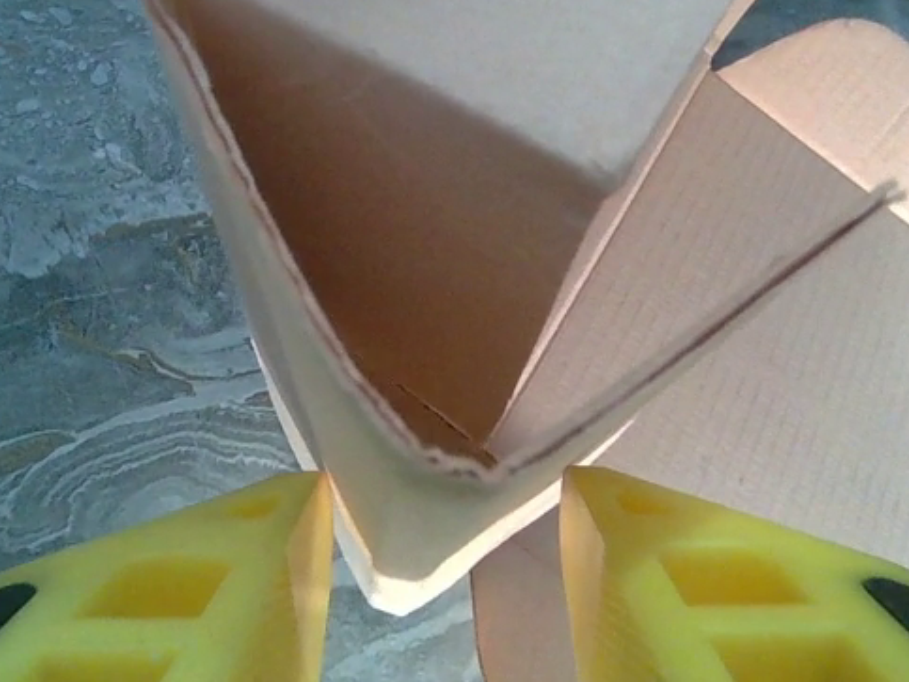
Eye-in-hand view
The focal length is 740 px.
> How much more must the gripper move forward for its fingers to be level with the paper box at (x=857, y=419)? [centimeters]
About 7 cm along the axis.
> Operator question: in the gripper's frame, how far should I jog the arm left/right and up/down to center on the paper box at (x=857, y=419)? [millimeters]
It's 101 mm right and 45 mm down.
